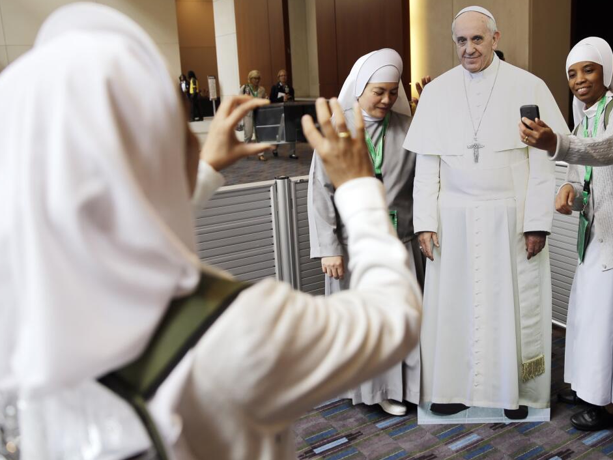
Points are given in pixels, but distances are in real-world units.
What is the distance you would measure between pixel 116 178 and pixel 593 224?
8.95 ft

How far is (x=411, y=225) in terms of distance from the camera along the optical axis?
331 cm

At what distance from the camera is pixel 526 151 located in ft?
9.87

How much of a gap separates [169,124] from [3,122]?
180 millimetres

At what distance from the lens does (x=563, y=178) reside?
403cm

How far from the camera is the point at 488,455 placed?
2921 mm

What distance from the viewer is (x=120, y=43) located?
78cm

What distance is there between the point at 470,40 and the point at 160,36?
1577cm

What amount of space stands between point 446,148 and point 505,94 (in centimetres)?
37

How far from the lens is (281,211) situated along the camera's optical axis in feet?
12.1

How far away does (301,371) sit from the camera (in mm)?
818

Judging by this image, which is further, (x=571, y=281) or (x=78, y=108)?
(x=571, y=281)

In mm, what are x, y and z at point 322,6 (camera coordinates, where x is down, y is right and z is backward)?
(-4681, 344, -13345)

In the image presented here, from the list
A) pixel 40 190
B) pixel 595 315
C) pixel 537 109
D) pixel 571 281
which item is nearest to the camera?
pixel 40 190

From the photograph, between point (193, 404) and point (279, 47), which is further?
point (279, 47)

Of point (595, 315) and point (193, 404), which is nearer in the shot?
point (193, 404)

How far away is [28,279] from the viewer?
0.69 m

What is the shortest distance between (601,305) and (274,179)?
6.24ft

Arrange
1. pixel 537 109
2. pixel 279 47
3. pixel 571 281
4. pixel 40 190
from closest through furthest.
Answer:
pixel 40 190
pixel 537 109
pixel 571 281
pixel 279 47

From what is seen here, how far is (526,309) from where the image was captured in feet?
10.2

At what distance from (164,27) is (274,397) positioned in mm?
18031

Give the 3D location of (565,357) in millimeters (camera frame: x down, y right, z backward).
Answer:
(655, 1332, -3216)

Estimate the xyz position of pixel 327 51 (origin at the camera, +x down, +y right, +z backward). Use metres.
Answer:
(-3.79, 0.45, -13.53)
